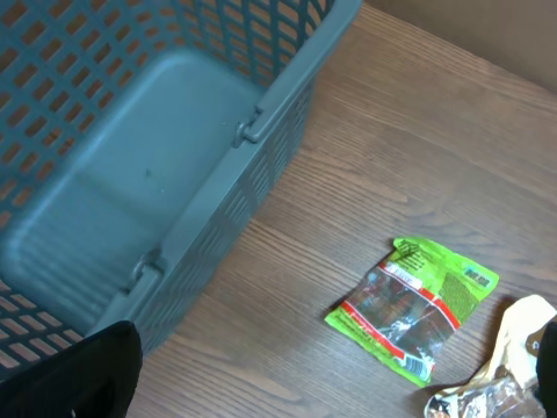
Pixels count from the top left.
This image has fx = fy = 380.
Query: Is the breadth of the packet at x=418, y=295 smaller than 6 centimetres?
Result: no
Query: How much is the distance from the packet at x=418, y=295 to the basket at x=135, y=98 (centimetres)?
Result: around 45.2 centimetres
